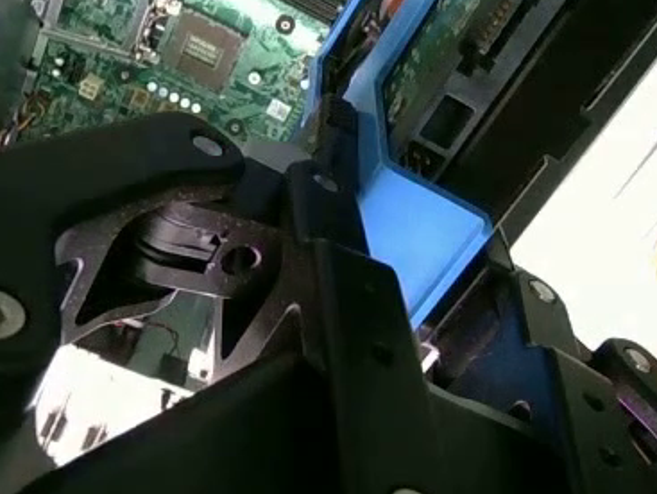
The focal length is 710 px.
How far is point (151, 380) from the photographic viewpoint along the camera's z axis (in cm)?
36.5

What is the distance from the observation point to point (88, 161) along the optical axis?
0.093 m

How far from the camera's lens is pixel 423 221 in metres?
0.130

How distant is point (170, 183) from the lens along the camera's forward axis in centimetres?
9.8

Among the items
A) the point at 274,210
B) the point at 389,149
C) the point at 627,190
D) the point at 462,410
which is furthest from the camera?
the point at 627,190

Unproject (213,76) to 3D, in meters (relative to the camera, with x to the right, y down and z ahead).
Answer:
(-0.071, -0.106, 0.437)

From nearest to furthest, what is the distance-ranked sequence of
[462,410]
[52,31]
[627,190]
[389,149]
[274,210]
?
[462,410], [274,210], [389,149], [52,31], [627,190]

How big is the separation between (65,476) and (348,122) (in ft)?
0.337

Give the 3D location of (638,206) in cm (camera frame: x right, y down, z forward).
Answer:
(22.2, -2.9, 49.8)

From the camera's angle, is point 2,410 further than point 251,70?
No

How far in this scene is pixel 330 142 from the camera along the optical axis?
0.141m

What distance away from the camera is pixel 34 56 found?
1.433ft

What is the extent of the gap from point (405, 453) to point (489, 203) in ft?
0.244

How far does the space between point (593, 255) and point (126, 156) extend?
481 mm

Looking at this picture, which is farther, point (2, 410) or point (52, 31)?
point (52, 31)

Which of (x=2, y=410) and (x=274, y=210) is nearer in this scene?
(x=2, y=410)

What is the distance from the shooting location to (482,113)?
129 mm

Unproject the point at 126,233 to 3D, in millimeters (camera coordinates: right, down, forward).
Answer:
(-29, -2, 103)

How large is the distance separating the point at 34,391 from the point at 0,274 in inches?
0.49

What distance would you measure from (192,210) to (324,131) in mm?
48

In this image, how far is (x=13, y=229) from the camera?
78 mm

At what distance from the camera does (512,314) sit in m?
0.121
